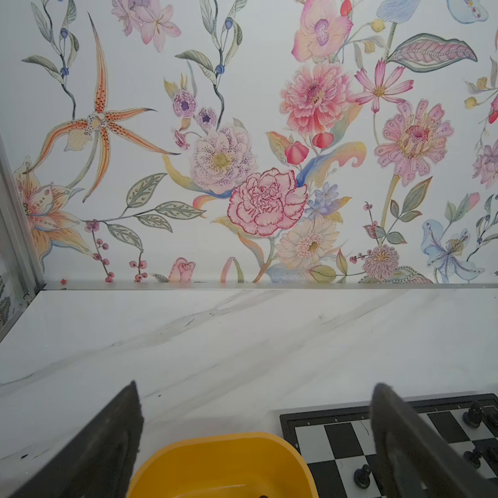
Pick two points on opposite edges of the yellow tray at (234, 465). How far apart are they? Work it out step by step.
Physical size: about 14.7 cm
Edge pixels: (142, 465), (306, 465)
Apparent size = 306 - 142 = 164 px
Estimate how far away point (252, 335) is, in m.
0.469
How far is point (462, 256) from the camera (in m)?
0.690
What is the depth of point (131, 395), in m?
0.088
